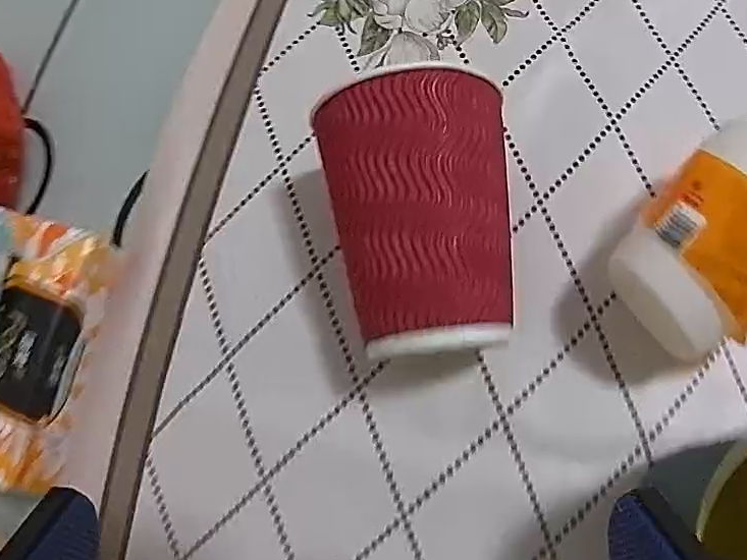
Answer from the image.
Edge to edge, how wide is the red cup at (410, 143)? 7.0cm.
